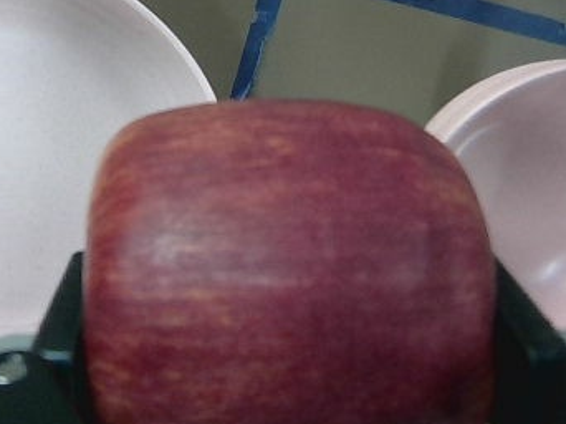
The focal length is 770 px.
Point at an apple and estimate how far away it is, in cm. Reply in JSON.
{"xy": [290, 265], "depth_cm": 11.7}
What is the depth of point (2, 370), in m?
0.106
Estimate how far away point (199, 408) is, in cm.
11.3
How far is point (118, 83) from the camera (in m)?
0.319
